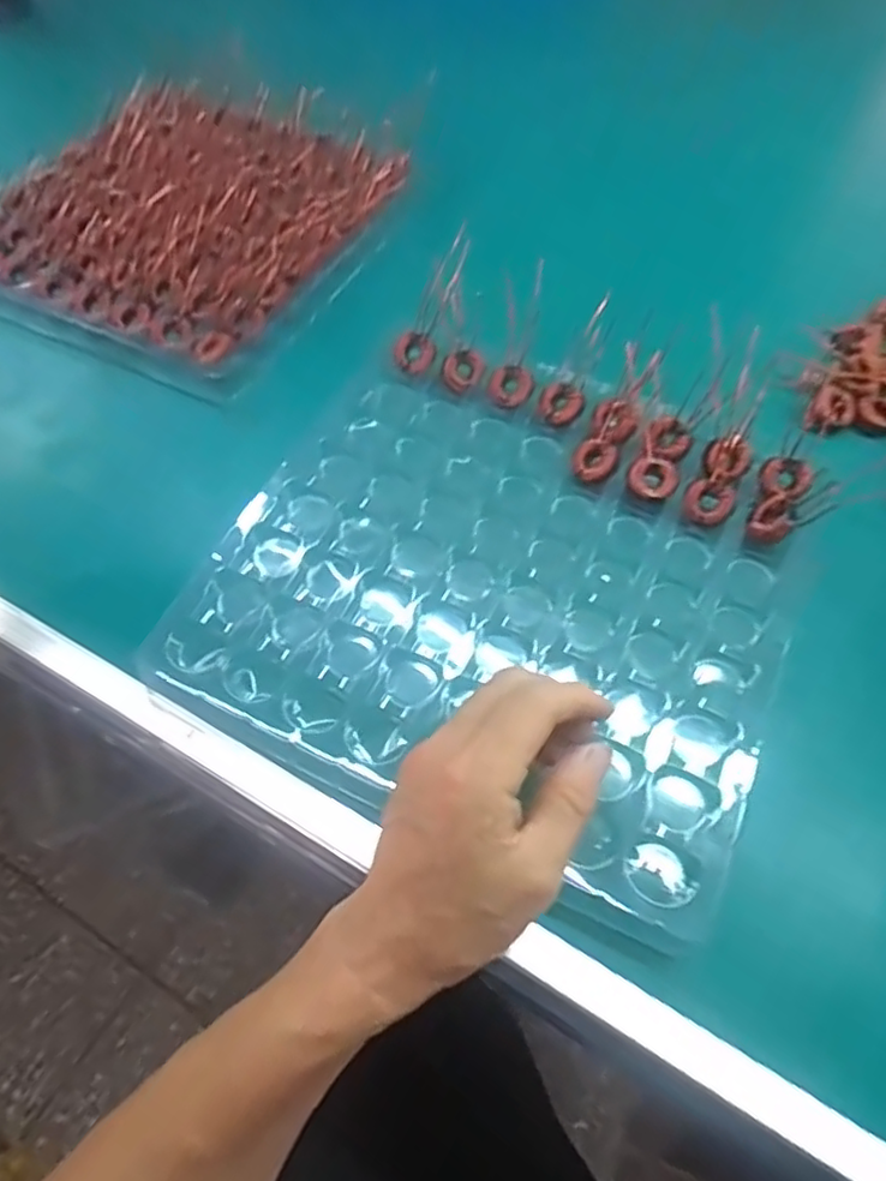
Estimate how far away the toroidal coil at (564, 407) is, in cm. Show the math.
Endpoints: (537, 404), (584, 404)
Real span ≈ 2.9 cm
Apparent span = 584 - 537 = 47 px
Focal length ≈ 730 px
Distance = focal length × real span / apparent span = 730 × 2.9 / 47 = 45.0 cm
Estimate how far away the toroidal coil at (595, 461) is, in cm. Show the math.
Endpoints: (571, 460), (618, 460)
Real span ≈ 2.8 cm
Apparent span = 618 - 571 = 47 px
Distance = focal length × real span / apparent span = 730 × 2.8 / 47 = 43.5 cm
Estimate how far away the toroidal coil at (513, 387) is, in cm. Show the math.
Endpoints: (486, 386), (534, 386)
Real span ≈ 3.0 cm
Apparent span = 534 - 486 = 48 px
Distance = focal length × real span / apparent span = 730 × 3.0 / 48 = 45.6 cm
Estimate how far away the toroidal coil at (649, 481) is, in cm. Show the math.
Endpoints: (625, 478), (679, 478)
Real span ≈ 3.1 cm
Apparent span = 679 - 625 = 54 px
Distance = focal length × real span / apparent span = 730 × 3.1 / 54 = 41.9 cm
